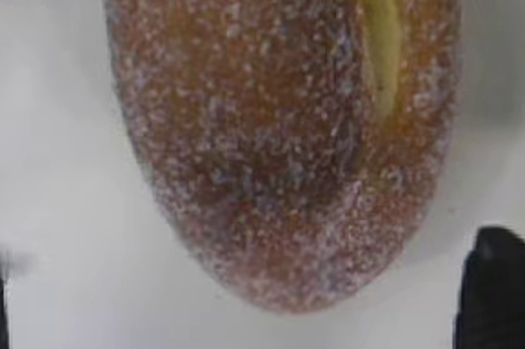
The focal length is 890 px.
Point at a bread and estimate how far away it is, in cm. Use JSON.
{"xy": [286, 13], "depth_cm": 13.9}
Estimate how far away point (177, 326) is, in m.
0.204
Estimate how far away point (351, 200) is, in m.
0.153
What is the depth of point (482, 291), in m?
0.108
